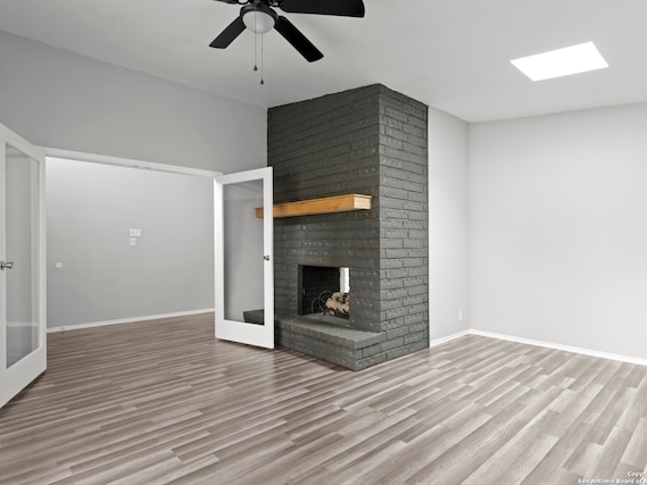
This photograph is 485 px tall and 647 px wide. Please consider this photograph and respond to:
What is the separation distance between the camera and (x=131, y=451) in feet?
7.51

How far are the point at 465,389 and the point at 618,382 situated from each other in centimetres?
143

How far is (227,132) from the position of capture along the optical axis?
4.80m

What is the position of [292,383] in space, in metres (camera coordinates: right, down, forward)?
(-0.26, 1.20, 3.45)

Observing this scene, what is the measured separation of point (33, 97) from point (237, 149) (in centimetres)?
207

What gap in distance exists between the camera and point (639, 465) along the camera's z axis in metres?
2.29

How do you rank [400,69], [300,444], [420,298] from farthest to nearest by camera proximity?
[420,298] → [400,69] → [300,444]

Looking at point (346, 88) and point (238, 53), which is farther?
point (346, 88)

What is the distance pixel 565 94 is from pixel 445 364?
3.03m

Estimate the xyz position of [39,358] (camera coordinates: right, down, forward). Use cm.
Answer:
(-250, 102, 352)

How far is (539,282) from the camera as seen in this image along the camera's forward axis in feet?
16.4

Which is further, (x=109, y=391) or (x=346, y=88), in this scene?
(x=346, y=88)

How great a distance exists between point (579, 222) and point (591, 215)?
0.14 metres

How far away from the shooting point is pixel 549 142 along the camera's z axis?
492 cm

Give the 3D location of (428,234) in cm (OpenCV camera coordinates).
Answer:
(122, -9, 481)

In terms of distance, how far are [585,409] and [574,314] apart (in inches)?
79.2

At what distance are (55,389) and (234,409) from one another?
159 cm

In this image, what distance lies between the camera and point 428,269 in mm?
4812

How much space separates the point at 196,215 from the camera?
7.18 m

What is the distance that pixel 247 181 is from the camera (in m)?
4.66

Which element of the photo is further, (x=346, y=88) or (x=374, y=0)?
(x=346, y=88)

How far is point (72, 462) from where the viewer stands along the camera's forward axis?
2.16 metres

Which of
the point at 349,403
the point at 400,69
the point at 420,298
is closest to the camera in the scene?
the point at 349,403
